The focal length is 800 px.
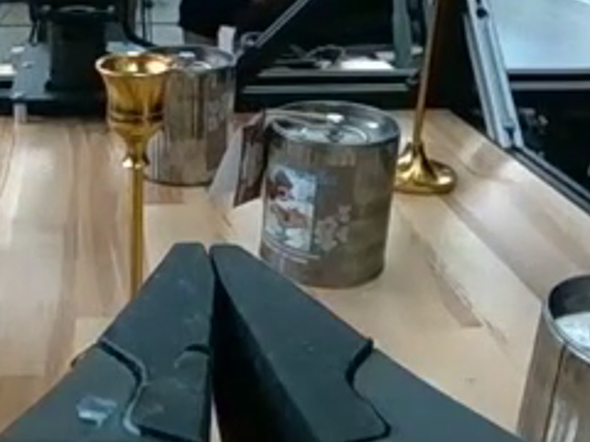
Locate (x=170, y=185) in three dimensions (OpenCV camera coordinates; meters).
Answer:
(-0.098, -0.028, 0.618)

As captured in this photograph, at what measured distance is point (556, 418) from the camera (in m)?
0.301

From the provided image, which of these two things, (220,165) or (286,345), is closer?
(286,345)

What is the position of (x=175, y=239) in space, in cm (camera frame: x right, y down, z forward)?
(-8.3, 1.3, 54.2)

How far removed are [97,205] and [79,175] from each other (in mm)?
52

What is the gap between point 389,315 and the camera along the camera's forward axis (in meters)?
0.477

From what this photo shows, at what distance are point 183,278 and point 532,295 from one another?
451 mm

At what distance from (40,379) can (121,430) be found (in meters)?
0.353

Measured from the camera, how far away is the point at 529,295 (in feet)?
1.692

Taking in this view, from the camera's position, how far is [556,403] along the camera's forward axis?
299mm

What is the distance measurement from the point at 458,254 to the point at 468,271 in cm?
2.1

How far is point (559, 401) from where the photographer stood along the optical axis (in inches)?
11.71

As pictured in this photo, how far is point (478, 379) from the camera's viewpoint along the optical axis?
1.423 ft

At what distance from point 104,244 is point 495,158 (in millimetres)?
355

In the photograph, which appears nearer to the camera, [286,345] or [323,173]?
[286,345]

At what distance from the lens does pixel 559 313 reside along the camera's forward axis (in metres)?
0.299

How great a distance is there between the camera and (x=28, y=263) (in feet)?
1.576

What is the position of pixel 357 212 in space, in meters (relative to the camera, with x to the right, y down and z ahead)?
(0.034, -0.006, 0.481)

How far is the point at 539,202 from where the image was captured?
63.5cm
